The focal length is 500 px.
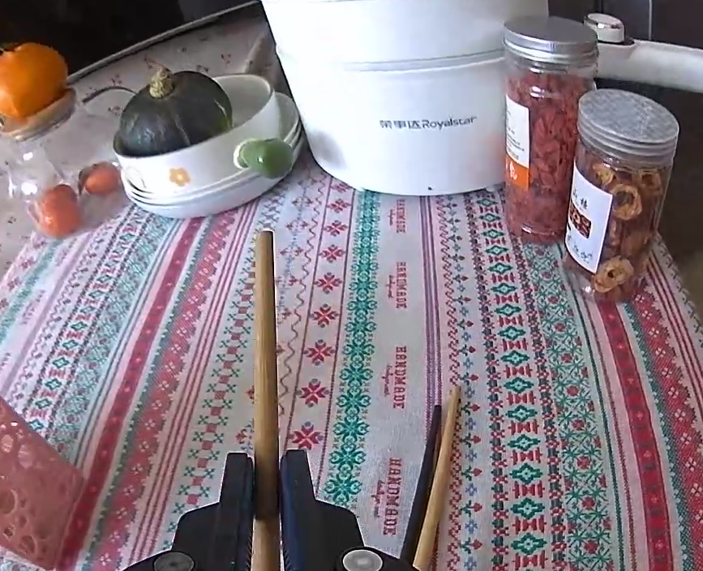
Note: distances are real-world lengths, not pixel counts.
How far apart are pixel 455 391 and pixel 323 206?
19.7cm

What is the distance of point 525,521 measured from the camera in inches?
8.05

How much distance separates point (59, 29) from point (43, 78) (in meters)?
0.125

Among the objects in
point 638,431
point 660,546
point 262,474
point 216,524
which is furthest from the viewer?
point 638,431

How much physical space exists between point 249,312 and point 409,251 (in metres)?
0.117

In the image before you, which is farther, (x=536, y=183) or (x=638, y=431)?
(x=536, y=183)

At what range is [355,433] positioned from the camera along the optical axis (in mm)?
254

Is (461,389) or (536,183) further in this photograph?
(536,183)

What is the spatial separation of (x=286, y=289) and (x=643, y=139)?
241 millimetres

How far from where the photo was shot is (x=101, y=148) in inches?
17.16

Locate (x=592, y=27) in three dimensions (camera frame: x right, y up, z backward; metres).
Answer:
(0.198, 0.207, -0.327)

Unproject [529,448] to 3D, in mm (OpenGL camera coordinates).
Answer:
(92, -78, -230)

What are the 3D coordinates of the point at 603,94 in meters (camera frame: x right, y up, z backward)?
(0.144, 0.108, -0.241)

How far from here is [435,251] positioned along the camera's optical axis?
0.341 metres

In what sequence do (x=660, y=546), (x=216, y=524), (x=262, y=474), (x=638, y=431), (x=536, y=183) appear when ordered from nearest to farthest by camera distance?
(x=216, y=524) < (x=262, y=474) < (x=660, y=546) < (x=638, y=431) < (x=536, y=183)

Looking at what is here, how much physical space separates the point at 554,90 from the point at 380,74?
10.8cm

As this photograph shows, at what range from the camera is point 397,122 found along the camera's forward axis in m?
0.323

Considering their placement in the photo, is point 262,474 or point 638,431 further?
point 638,431

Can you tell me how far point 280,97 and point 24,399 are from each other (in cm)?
31.8

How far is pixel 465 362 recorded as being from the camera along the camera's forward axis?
27.5cm

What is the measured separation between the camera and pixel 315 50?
1.016ft

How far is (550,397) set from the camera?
0.251 meters

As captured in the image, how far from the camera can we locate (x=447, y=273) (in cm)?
32.4
